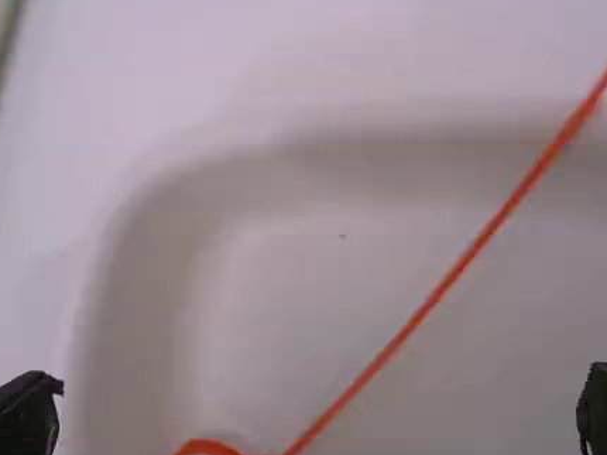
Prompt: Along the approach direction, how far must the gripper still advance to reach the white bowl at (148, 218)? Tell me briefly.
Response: Around 8.2 cm to go.

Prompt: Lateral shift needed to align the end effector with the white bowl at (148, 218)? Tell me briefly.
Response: 5.4 cm to the left.

